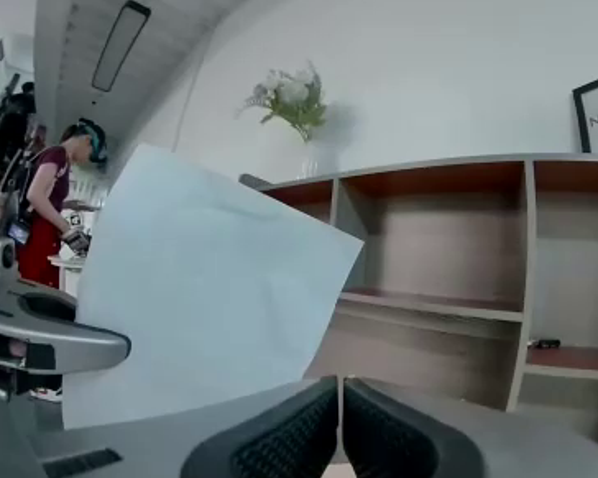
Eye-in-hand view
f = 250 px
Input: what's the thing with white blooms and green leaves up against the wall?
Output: a bunch of flowers in a vase
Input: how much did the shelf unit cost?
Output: I can't tell the shelf unit's price from a photo.
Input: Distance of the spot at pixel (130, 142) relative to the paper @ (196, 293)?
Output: I get 348.6 centimeters.
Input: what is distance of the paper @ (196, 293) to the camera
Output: Estimated at 19.9 centimeters.
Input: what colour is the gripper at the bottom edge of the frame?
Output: The gripper's fingers are black.
